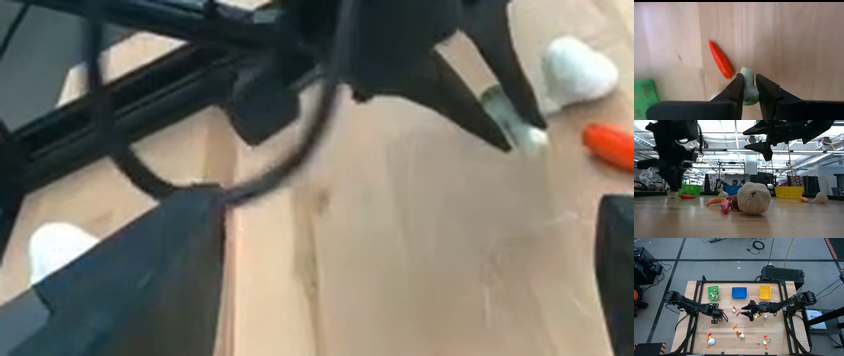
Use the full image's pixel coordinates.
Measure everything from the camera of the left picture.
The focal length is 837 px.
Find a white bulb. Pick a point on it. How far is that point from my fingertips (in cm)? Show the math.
Where the fingertips would meet: at (417, 219), depth ≈ 10.9 cm
White bulb: at (579, 75), depth ≈ 39.9 cm
Forward = object depth − fingertip depth = 39.9 − 10.9 = 29.0 cm
Right of the fingertips ≈ 10.5 cm
Down from the fingertips ≈ -1.9 cm
Straight-line distance = √(forward² + right² + down²) = √(29.0² + 10.5² + (-1.9)²) = 30.9 cm
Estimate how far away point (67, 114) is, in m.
0.646
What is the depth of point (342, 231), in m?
0.422
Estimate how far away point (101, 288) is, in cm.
7.4
